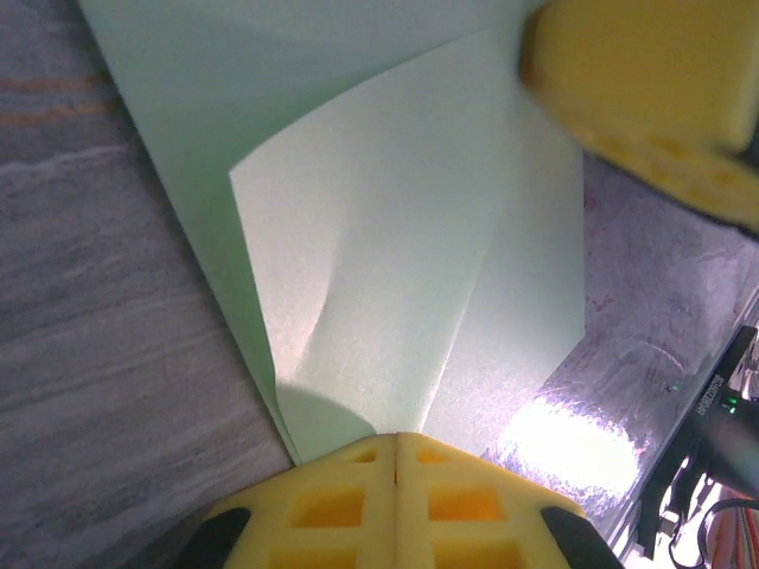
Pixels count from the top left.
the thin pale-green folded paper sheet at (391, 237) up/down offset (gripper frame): Up: 4.5cm.
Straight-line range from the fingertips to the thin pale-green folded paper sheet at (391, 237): 4.5cm.
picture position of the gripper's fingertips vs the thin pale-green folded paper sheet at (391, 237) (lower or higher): Lower.
